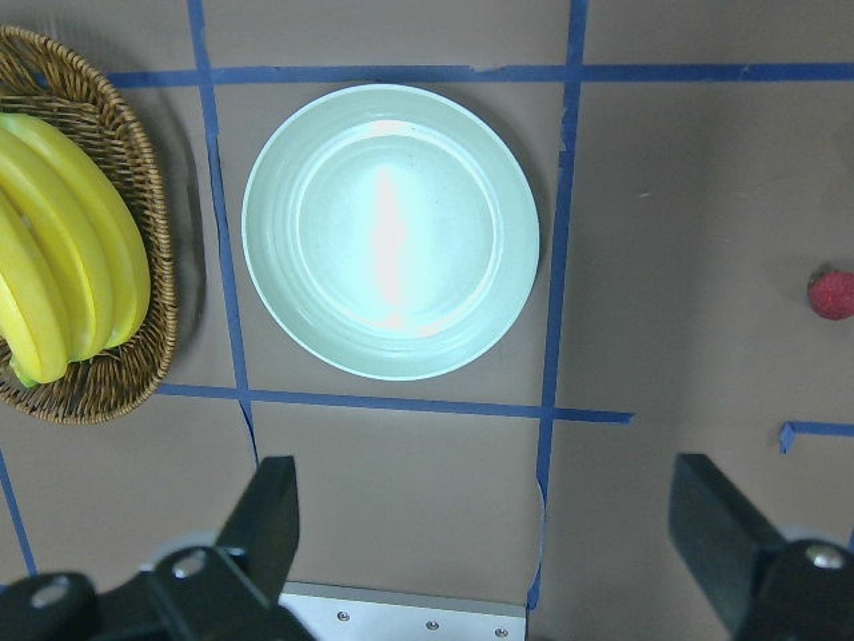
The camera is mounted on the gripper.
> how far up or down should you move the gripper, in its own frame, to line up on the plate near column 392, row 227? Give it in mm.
up 45 mm
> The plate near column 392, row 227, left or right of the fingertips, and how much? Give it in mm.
left 48 mm
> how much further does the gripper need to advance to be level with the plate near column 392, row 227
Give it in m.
0.276 m
